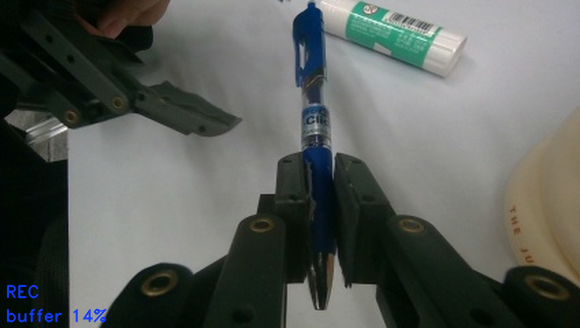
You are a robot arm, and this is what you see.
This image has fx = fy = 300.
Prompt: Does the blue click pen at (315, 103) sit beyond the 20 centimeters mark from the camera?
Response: No.

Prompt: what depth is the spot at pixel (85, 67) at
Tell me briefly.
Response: 11.8 centimeters or so.

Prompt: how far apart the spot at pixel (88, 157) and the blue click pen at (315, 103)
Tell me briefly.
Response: Just about 20.1 centimeters.

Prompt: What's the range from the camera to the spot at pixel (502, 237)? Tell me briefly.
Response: 14.2 centimeters.

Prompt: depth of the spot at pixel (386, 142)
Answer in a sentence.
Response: The camera is 17.6 centimeters from the spot at pixel (386, 142).

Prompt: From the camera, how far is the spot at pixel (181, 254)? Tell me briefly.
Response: Looks like 17.3 centimeters.

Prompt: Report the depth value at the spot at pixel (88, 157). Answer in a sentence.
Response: It's roughly 22.2 centimeters from the lens.

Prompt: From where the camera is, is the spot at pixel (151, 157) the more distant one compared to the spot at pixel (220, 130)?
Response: Yes.

